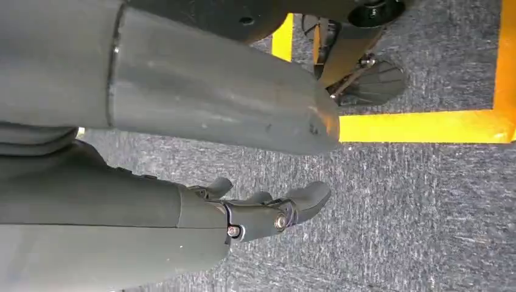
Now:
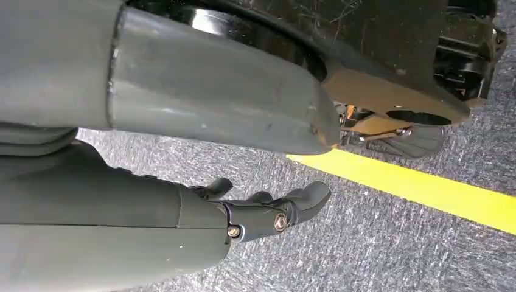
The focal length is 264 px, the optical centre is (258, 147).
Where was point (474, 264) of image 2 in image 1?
[462, 181]
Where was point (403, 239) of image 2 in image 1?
[394, 180]
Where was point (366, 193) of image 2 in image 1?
[350, 148]
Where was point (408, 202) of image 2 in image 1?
[390, 144]
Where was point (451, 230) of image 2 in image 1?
[433, 157]
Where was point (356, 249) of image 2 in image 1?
[355, 203]
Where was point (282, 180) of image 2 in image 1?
[269, 162]
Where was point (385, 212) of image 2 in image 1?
[372, 160]
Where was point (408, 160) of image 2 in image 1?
[379, 106]
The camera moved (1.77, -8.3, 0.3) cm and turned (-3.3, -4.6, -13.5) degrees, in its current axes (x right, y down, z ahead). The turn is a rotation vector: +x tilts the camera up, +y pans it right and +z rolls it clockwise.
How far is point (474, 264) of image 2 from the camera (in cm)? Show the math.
Same point in image 1: (462, 181)
Lens distortion: small
Without the rotation = (462, 181) rotated by (3.3, 4.6, 13.5) degrees = (482, 219)
Shift in y = 219 − 264 = -45 px
Pixels from centre = 219 − 147 = 72 px
Depth = (focal length × move down − pixels from centre × move ahead) / shift = (264 × (-8.3) − 72 × 0.3) / (-45) = (-2191.2 − 21.6) / (-45) = -2212.8 / (-45) = 49.2 cm
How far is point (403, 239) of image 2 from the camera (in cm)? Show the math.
Same point in image 1: (394, 180)
Lens distortion: small
Without the rotation = (394, 180) rotated by (3.3, 4.6, 13.5) degrees = (410, 200)
Shift in y = 200 − 239 = -39 px
Pixels from centre = 200 − 147 = 53 px
Depth = (focal length × move down − pixels from centre × move ahead) / shift = (264 × (-8.3) − 53 × 0.3) / (-39) = (-2191.2 − 15.9) / (-39) = -2207.1 / (-39) = 56.6 cm
